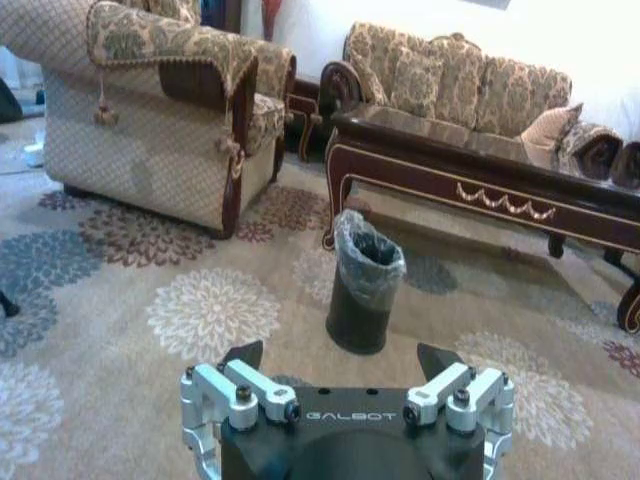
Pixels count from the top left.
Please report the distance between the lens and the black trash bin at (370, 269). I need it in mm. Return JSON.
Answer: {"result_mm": 1043}
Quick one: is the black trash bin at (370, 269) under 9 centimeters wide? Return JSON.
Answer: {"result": false}
